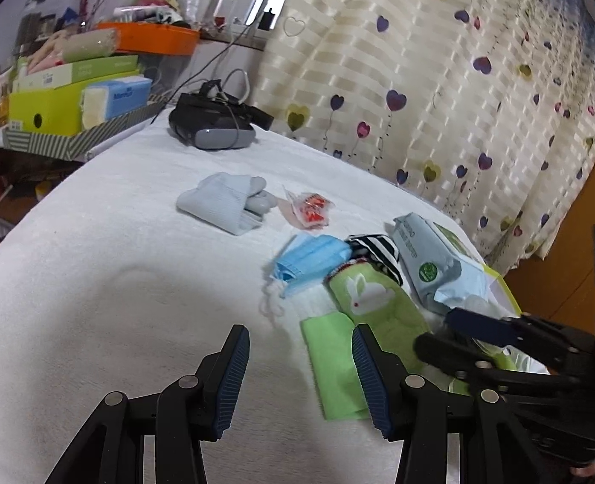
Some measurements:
The grey folded sock @ <225, 200> and the green rabbit towel @ <373, 306> sit about 6.3 inches from each other.
The red snack packet @ <307, 208> and the VR headset @ <213, 121> sit about 8.0 inches from each other.
The flat green cloth @ <333, 366> and the striped sock @ <373, 248> sit about 4.8 inches from each other.
The spot at pixel <184, 158> and the blue face mask @ <315, 260> sit about 9.8 inches from each other.
The spot at pixel <321, 133> and the spot at pixel <434, 77> sit about 14.7 inches from each other.
The spot at pixel <439, 170> and the spot at pixel <158, 260> sit about 33.7 inches from each other.
Along the camera's viewing axis, the striped sock @ <373, 248> is 9.7 inches out.
